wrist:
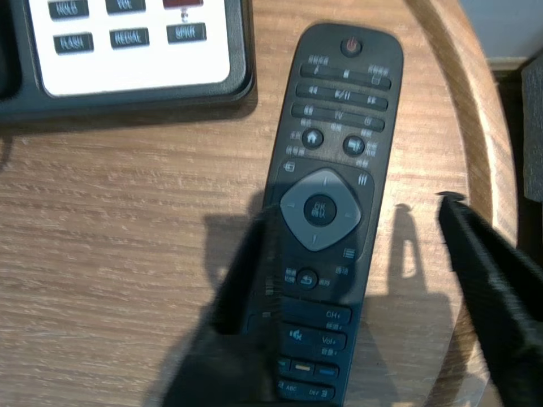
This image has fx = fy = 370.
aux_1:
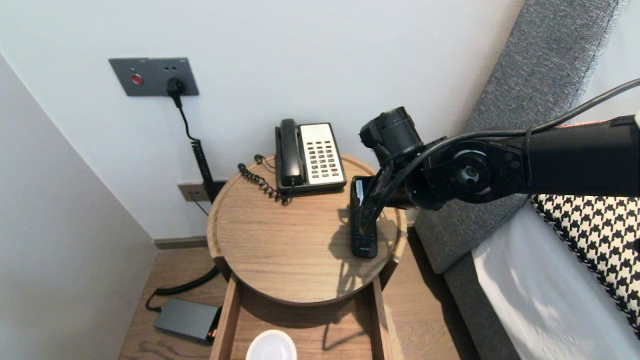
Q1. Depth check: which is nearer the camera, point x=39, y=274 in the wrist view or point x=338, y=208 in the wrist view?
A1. point x=338, y=208 in the wrist view

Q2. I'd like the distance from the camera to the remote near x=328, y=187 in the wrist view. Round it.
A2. 15 cm

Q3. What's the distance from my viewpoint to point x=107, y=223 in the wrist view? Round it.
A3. 17 cm

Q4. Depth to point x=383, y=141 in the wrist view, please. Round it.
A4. 15 cm

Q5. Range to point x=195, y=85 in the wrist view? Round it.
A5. 15 cm

